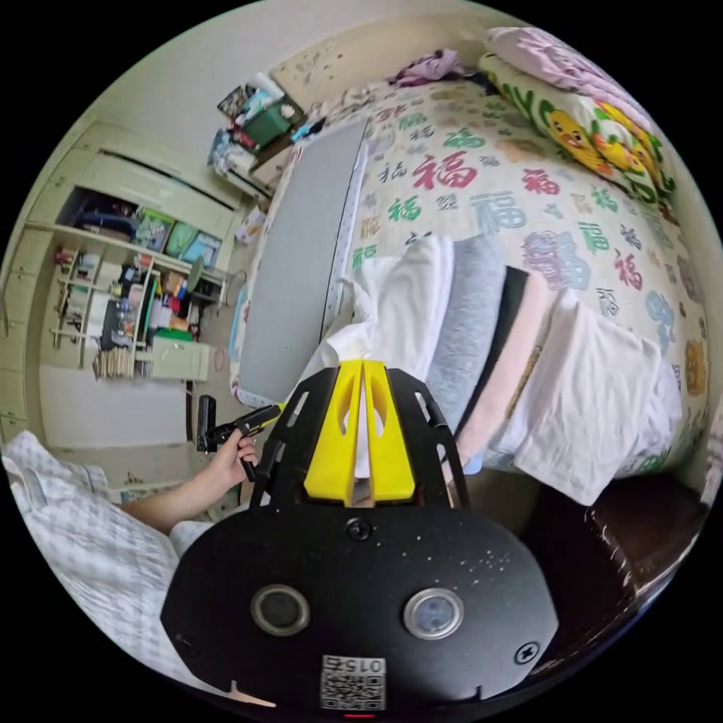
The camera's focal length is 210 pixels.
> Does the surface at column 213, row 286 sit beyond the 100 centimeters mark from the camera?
yes
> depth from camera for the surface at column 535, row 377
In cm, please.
The camera is 41.7 centimeters from the surface at column 535, row 377.
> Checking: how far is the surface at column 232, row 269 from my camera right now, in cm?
Looks like 229.2 centimeters.
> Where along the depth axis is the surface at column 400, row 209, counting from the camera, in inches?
About 24.3 inches.
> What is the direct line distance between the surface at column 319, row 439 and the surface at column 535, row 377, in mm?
Roughly 559 millimeters in a straight line.
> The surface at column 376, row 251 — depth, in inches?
It's about 25.8 inches away.
